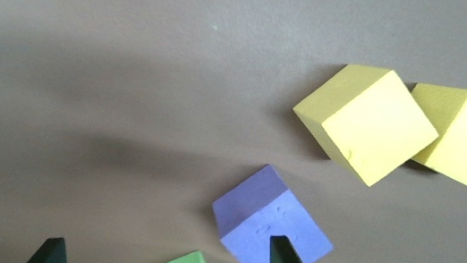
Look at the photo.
If the purple block seen at <259, 209> is dragged toward the yellow cube seen at <365, 118>, which side of the purple block seen at <259, 209> leads, right or left?
Right.
Is the strip of image to the left of the yellow cube seen at <365, 118> narrower than the strip to its right?
No.
